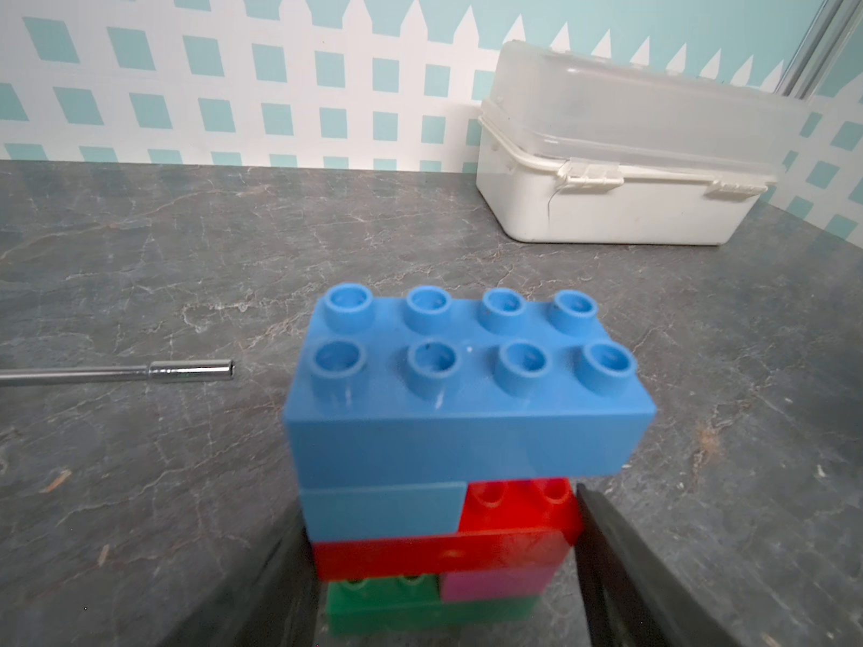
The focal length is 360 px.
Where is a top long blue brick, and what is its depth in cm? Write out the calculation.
Position in the image: (441, 387)
Endpoints: (291, 388), (635, 372)
Size in the image = sqrt((635 - 291)**2 + (388 - 372)**2) = 344 px
Real size ~ 6.1 cm
Depth = focal length * real size / size in the image = 360 * 6.1 / 344 = 6.4 cm
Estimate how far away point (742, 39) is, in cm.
50.3
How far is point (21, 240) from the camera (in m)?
0.24
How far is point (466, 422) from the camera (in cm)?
6.1
